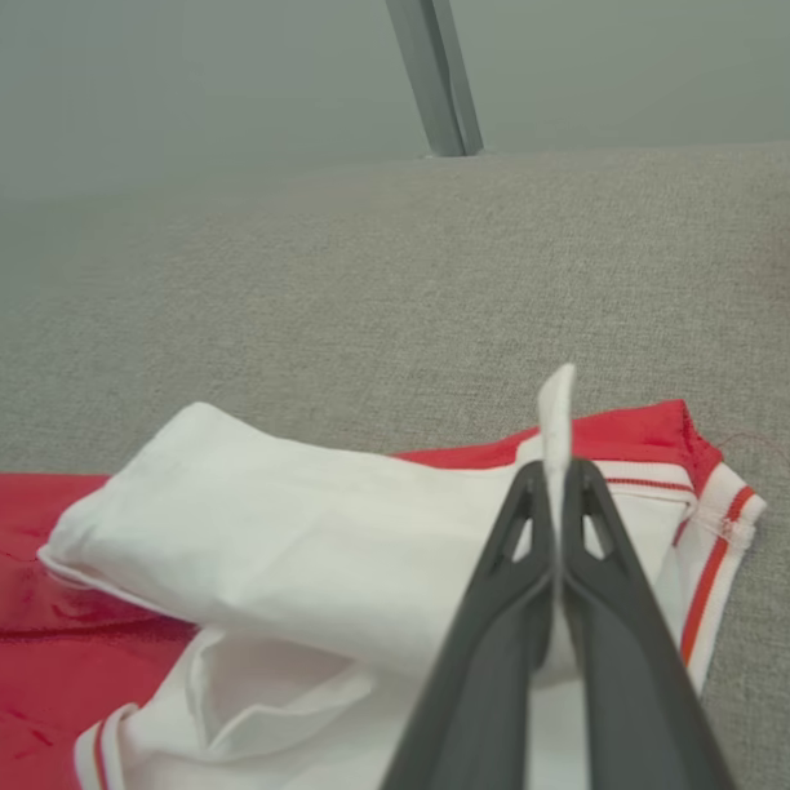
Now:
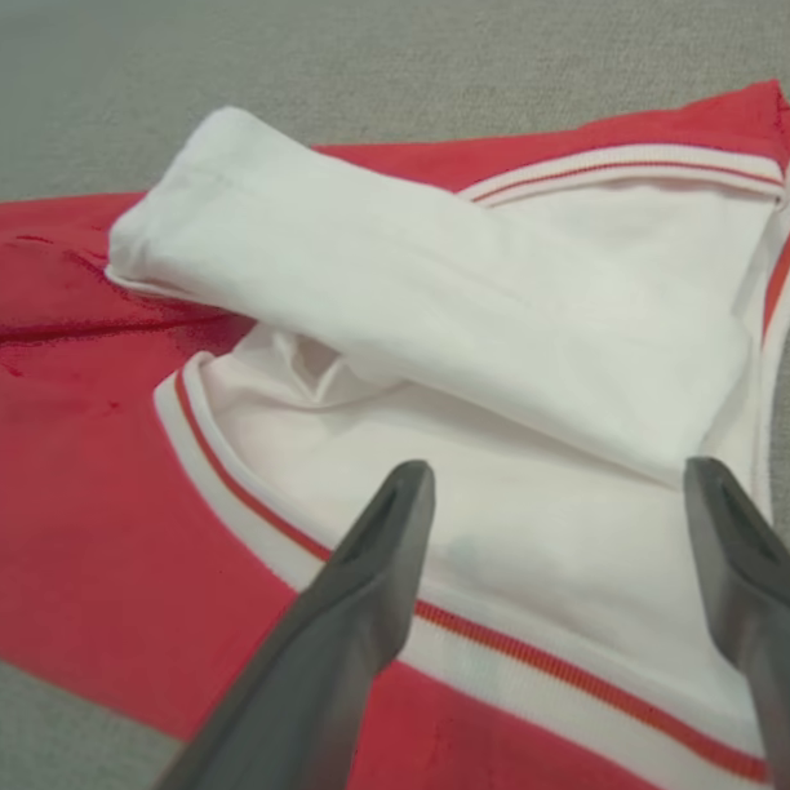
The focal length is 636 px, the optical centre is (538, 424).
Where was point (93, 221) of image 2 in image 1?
[38, 519]
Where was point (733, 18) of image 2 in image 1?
[655, 304]
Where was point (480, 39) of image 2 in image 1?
[427, 312]
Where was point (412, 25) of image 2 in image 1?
[366, 288]
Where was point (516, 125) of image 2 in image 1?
[455, 420]
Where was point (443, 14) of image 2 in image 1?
[395, 279]
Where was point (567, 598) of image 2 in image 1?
out of view
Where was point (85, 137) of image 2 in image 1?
[54, 388]
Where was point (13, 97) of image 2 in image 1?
out of view
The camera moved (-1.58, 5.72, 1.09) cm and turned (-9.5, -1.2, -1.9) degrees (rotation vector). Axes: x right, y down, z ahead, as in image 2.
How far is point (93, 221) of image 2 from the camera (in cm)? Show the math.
Match in image 1: (38, 519)
Lens distortion: too large to triangulate
Depth: about 19.7 cm
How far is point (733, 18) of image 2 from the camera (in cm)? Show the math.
Match in image 1: (655, 304)
Lens distortion: small
Without the rotation = (655, 304) rotated by (9.5, 1.2, 1.9) degrees = (681, 194)
Parallax in y = 194 - 18 = 176 px
Pixels from centre = 194 - 424 = -230 px
Depth = (focal length * move down - pixels from centre * move ahead) / parallax = (636 * 5.72 - (-230) * 1.09) / 176 = (3637.92 - (-250.7)) / 176 = 3888.62 / 176 = 22.1 cm
